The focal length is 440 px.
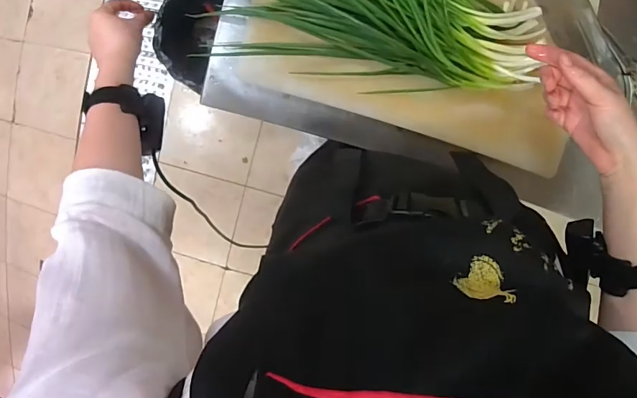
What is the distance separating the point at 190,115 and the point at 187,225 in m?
0.360

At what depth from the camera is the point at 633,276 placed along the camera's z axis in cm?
31.9

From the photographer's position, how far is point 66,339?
199mm

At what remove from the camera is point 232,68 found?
519 mm

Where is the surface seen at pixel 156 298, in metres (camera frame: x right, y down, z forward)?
(-0.108, 0.068, 0.276)

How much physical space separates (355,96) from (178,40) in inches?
22.23

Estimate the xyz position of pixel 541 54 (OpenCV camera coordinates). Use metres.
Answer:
(0.214, -0.133, 0.361)

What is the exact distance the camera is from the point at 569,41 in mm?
481

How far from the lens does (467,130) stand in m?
0.516

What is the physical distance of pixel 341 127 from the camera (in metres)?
0.554

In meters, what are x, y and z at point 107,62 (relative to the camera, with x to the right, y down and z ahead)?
(-0.226, -0.150, 0.423)

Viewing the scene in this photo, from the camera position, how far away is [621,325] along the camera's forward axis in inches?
12.85

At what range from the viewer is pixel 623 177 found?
0.318 m

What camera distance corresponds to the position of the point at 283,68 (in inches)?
20.08
